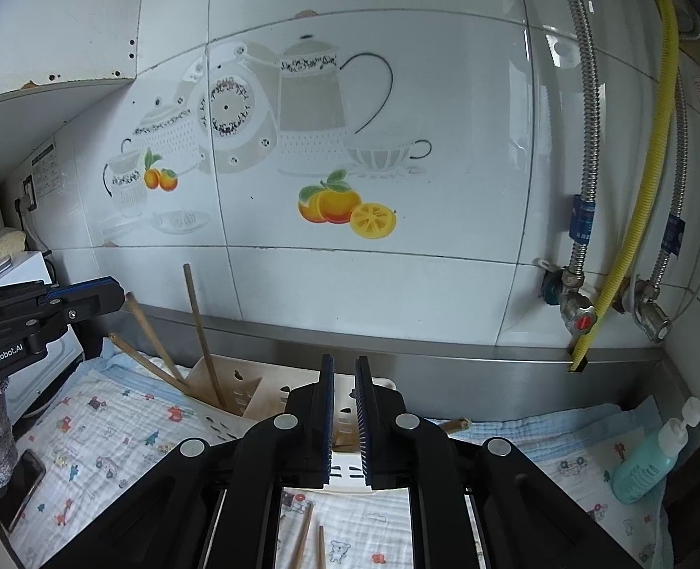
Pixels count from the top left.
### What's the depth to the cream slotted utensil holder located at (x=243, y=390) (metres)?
0.29 metres

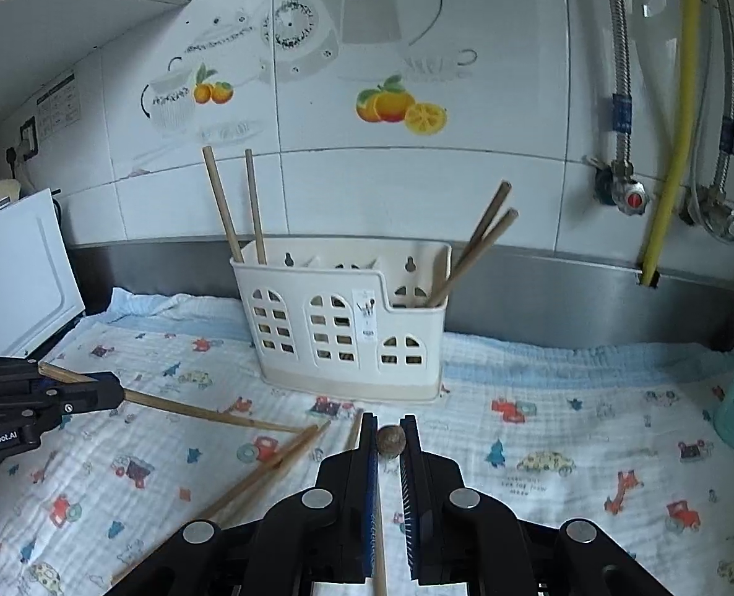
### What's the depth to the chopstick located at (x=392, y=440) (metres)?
0.12 metres

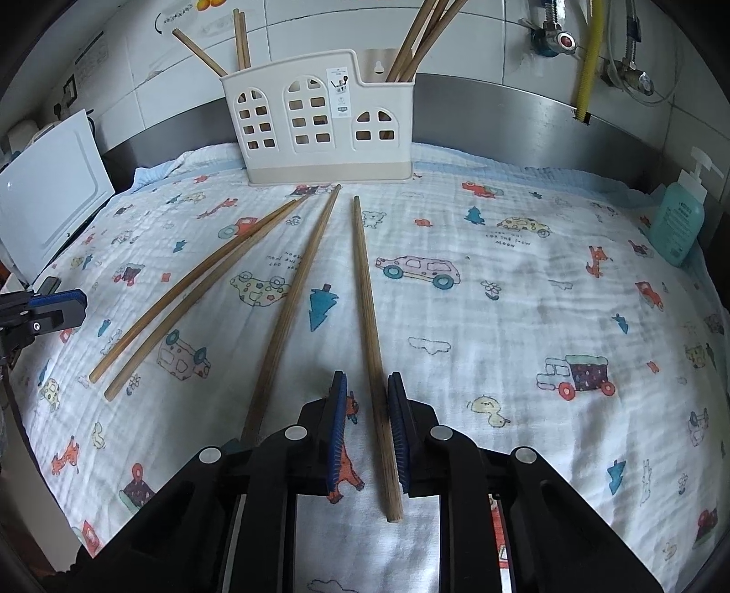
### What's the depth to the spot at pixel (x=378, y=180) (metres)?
0.27 metres

